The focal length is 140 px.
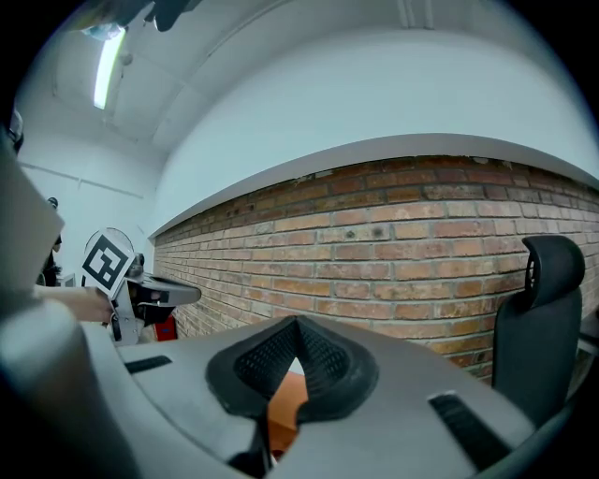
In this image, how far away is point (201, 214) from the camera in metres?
0.892

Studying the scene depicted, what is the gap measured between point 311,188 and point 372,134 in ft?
0.907

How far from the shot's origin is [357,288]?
0.393 meters

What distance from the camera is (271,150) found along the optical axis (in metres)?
0.437

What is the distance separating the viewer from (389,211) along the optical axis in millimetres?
378

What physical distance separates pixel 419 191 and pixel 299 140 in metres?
0.402

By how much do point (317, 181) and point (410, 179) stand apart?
315mm

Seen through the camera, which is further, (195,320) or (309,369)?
(195,320)

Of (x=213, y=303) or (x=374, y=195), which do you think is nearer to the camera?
(x=374, y=195)

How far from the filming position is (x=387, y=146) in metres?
0.307

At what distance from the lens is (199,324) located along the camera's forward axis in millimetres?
753

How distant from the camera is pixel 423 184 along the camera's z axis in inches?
13.14

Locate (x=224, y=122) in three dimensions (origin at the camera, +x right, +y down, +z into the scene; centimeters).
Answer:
(-50.4, -79.4, 70.5)

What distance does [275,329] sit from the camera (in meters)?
0.085

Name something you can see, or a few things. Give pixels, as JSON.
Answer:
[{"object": "box", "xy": [285, 412]}]

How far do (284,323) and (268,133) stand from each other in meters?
0.613

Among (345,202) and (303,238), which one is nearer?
(345,202)

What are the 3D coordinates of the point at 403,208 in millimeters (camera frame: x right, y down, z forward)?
(307, -99, 359)
